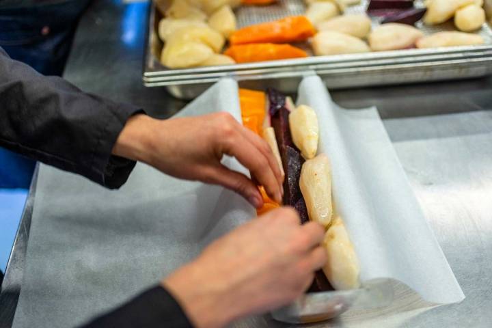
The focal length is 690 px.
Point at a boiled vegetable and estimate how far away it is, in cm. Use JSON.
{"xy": [275, 31], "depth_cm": 87.4}
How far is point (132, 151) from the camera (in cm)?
61.8
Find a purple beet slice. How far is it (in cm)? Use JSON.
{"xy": [292, 175], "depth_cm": 68.4}
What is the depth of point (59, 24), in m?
0.959
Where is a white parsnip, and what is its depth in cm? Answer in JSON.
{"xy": [317, 189], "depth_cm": 64.6}
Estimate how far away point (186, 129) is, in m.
0.600
